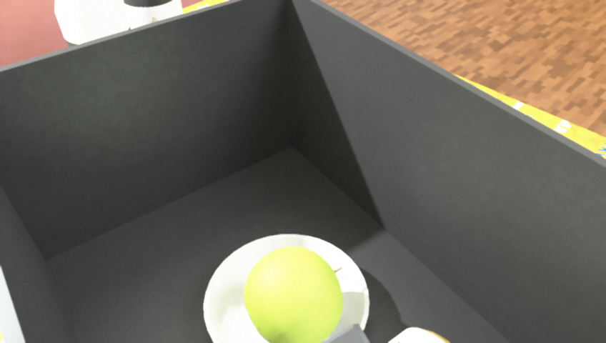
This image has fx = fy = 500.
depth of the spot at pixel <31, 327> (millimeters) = 201
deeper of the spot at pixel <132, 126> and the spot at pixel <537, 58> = spot at pixel <537, 58>
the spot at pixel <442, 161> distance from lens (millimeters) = 331
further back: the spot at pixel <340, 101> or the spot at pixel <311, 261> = spot at pixel <340, 101>
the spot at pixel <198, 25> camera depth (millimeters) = 372
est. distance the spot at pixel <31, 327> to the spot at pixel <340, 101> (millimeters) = 274
